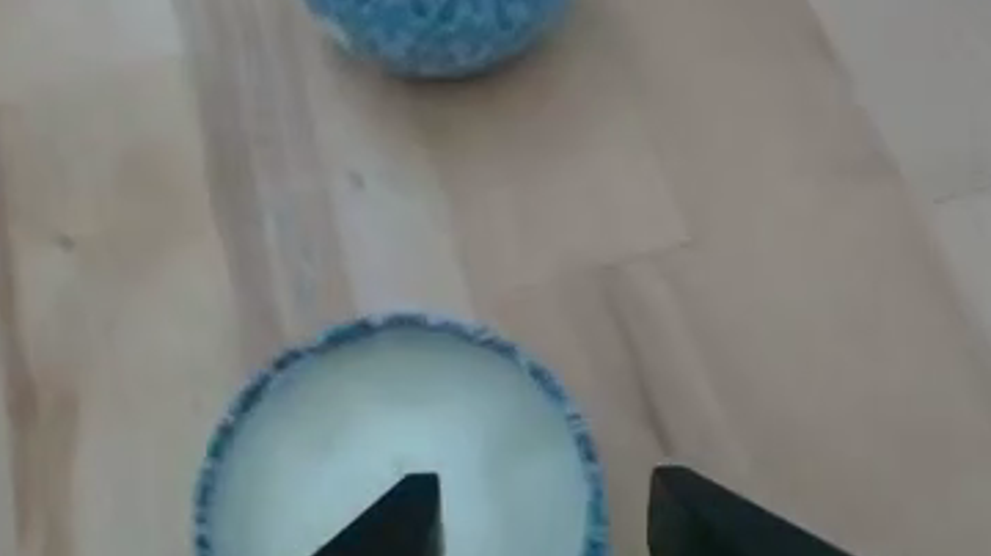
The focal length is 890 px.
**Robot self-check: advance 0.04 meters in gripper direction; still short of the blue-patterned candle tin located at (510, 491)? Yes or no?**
No

